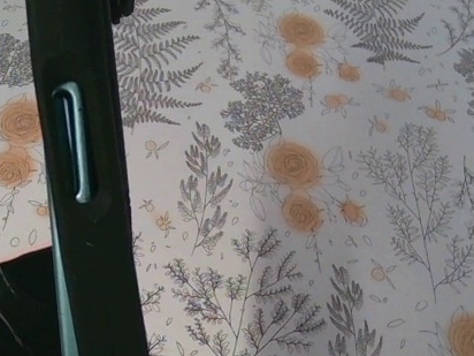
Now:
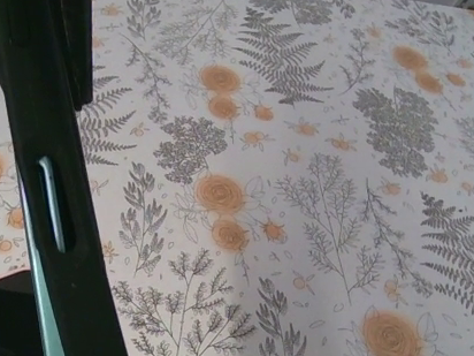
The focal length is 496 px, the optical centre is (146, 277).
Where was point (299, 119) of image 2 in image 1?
[390, 81]
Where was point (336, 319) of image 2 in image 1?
[418, 319]
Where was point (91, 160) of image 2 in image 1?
[150, 117]
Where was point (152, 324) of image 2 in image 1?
[209, 310]
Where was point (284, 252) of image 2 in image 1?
[363, 237]
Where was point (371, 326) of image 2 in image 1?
[458, 330]
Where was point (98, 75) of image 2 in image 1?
[162, 18]
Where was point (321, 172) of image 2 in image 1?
[411, 145]
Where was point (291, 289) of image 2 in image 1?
[368, 281]
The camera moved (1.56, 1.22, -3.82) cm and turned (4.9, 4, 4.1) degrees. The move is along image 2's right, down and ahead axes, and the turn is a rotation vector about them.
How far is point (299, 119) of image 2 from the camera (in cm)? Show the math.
In image 1: (390, 81)
Lens distortion: small
With the camera's turn undone = (390, 81) rotated by (-4.9, -4, -4.1) degrees = (330, 119)
Shift in x = 330 − 299 = 31 px
Pixels from centre = 330 − 146 = 184 px
Depth = (focal length × move right − pixels from centre × move ahead) ÷ shift = (496 × 1.56 − 184 × (-3.82)) ÷ 31 = (773.76 − (-702.88)) ÷ 31 = 1476.64 ÷ 31 = 47.6 cm
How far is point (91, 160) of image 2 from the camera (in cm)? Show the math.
In image 1: (150, 117)
Lens distortion: small
With the camera's turn undone = (150, 117) rotated by (-4.9, -4, -4.1) degrees = (106, 164)
Shift in x = 106 − 91 = 15 px
Pixels from centre = 106 − 146 = -40 px
Depth = (focal length × move right − pixels from centre × move ahead) ÷ shift = (496 × 1.56 − (-40) × (-3.82)) ÷ 15 = (773.76 − 152.8) ÷ 15 = 620.96 ÷ 15 = 41.4 cm
